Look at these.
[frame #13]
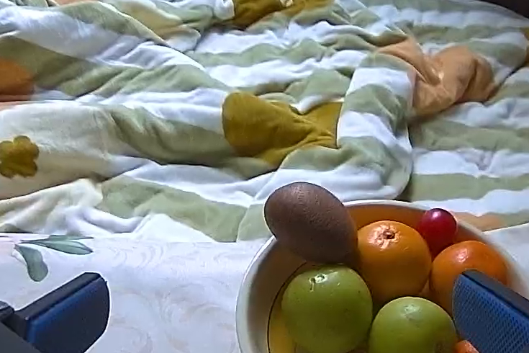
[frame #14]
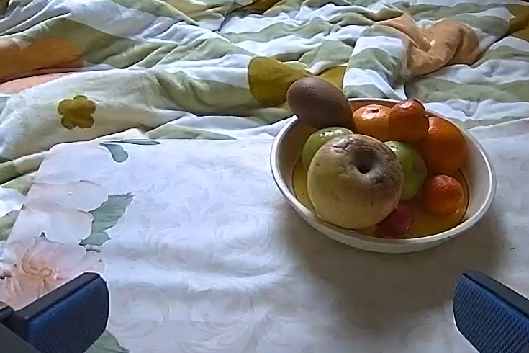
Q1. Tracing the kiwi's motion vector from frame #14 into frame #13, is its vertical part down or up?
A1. Down.

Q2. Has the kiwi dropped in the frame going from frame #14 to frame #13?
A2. Yes.

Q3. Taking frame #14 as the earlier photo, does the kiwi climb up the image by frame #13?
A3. No.

